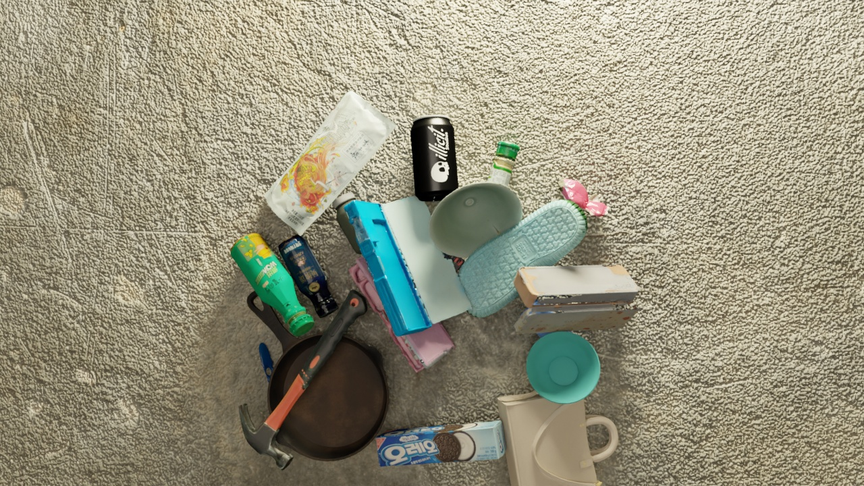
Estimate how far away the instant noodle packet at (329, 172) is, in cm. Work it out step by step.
Edges: (374, 106), (282, 220)
Physical size: about 27.3 cm
Apparent size = sqrt((374 - 282)^2 + (220 - 106)^2) = 146 px
Focal length: about 620 px
Distance from the camera = focal length * physical size / apparent size = 620 * 27.3 / 146 = 115.9 cm
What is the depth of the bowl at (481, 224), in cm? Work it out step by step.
Edges: (435, 244), (514, 191)
Physical size: about 17.0 cm
Apparent size = sqrt((514 - 435)^2 + (244 - 191)^2) = 95 px
Distance from the camera = focal length * physical size / apparent size = 620 * 17.0 / 95 = 110.9 cm
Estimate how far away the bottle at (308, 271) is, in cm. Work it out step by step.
Edges: (287, 239), (330, 314)
Physical size: about 16.1 cm
Apparent size = sqrt((330 - 287)^2 + (314 - 239)^2) = 86 px
Distance from the camera = focal length * physical size / apparent size = 620 * 16.1 / 86 = 116.1 cm
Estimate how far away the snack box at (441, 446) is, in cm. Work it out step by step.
Edges: (376, 450), (504, 439)
Physical size: about 22.5 cm
Apparent size = sqrt((504 - 376)^2 + (450 - 439)^2) = 128 px
Distance from the camera = focal length * physical size / apparent size = 620 * 22.5 / 128 = 109.0 cm
